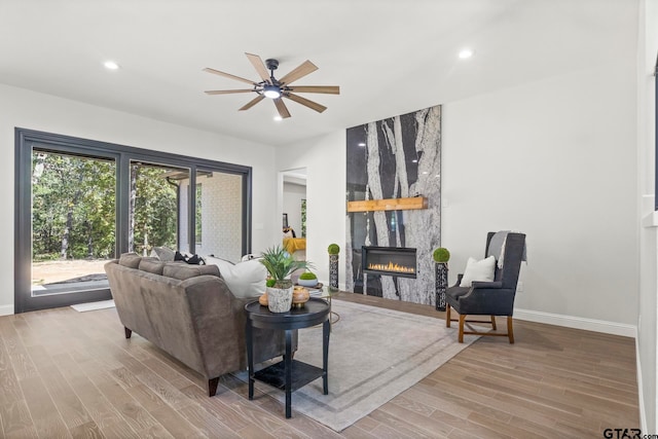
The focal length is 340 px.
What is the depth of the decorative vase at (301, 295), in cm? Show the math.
Edges: (299, 286), (299, 308)
True size ≈ 14.4 cm
Size in pixels = 308 − 286 = 22 px
Depth = focal length × true size ÷ size in pixels = 340 × 14.4 ÷ 22 = 222.5 cm
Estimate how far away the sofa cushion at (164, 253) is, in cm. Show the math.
Edges: (151, 250), (174, 256)
True size ≈ 25.7 cm
Size in pixels = √((174 − 151)² + (256 − 250)²) = 24 px
Depth = focal length × true size ÷ size in pixels = 340 × 25.7 ÷ 24 = 364.1 cm
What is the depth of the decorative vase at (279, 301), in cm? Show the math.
Edges: (267, 299), (292, 299)
True size ≈ 15.9 cm
Size in pixels = 292 − 267 = 25 px
Depth = focal length × true size ÷ size in pixels = 340 × 15.9 ÷ 25 = 216.2 cm
